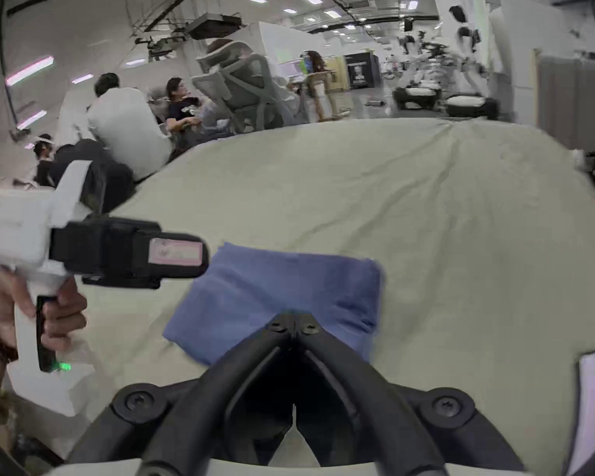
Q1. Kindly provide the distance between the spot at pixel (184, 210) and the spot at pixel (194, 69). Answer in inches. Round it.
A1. 310 in

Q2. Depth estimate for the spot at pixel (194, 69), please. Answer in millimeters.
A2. 5362 mm

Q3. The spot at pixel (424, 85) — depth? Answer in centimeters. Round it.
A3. 267 cm

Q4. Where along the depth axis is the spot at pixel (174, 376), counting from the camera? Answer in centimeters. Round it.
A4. 20 cm

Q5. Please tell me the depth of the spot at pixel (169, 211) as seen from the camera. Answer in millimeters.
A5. 567 mm

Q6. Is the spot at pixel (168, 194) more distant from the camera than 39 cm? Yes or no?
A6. yes

